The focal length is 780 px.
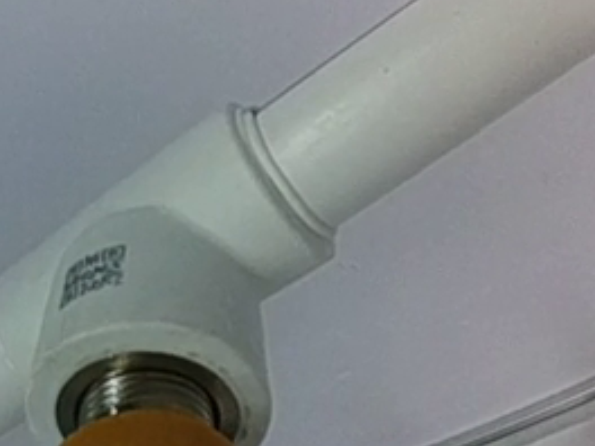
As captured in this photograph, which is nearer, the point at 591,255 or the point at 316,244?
the point at 316,244

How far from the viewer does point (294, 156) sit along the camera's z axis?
0.395 ft

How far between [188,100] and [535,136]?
0.211 meters

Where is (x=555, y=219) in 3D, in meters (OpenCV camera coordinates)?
(0.168, -0.004, 0.488)

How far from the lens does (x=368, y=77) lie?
11.8 centimetres

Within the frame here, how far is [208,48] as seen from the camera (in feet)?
1.454

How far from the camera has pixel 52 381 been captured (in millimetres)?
105

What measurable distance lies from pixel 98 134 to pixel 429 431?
0.346 meters

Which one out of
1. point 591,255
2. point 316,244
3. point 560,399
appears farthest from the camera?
point 560,399

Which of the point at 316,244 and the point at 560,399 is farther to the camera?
the point at 560,399

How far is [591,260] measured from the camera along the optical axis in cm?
50.3

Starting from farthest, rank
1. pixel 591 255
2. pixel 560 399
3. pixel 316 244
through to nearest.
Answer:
pixel 560 399
pixel 591 255
pixel 316 244

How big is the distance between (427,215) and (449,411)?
0.596 feet

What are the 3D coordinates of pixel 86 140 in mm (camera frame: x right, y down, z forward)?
(-134, -54, 483)

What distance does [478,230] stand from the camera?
1.637 feet

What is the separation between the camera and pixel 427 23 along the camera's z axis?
0.380 ft

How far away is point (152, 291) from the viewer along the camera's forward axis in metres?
0.107

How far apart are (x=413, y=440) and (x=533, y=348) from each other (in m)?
0.132

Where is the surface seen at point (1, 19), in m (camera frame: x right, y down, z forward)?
(-0.177, -0.127, 0.439)

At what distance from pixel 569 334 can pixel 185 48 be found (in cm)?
33.1

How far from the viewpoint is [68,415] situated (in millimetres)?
107

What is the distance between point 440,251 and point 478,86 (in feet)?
1.316
